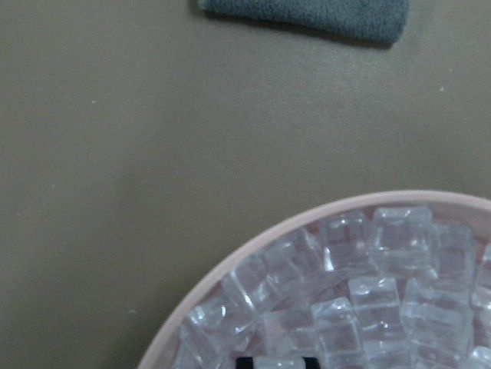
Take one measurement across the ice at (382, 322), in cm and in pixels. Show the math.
True size ~ 1.8 cm
Endpoints: (360, 327), (399, 319)
Size in pixels = sqrt((399 - 360)**2 + (327 - 319)**2) = 40 px
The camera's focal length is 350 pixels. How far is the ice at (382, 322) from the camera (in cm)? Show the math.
Distance = focal length * true size / size in pixels = 350 * 1.8 / 40 = 15.8 cm
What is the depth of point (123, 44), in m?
0.207
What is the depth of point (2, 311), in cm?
20.1
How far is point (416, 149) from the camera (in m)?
0.220
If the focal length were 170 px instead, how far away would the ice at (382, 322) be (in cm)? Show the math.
Distance = focal length * true size / size in pixels = 170 * 1.8 / 40 = 7.7 cm
